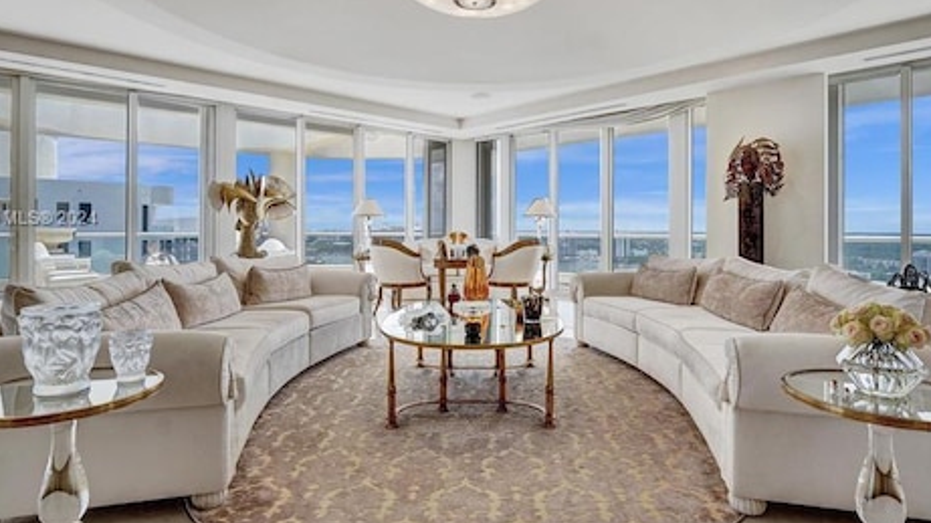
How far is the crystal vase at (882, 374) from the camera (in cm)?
190.7
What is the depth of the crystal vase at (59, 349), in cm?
187.4
